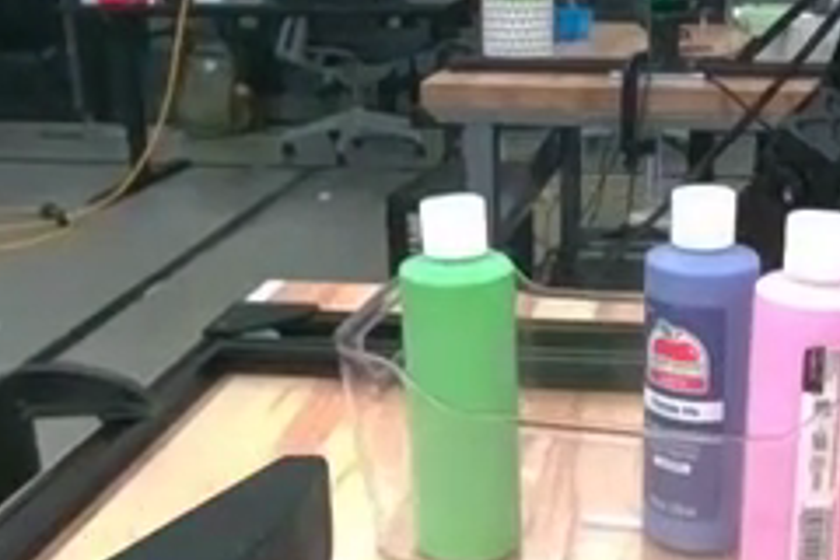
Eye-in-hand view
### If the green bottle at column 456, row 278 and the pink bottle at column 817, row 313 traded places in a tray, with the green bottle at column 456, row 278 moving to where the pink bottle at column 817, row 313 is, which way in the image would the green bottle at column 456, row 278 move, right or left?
Right

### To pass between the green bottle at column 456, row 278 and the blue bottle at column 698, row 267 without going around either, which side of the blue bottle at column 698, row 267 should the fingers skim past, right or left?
Left

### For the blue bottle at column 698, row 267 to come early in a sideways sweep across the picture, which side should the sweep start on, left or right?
Right

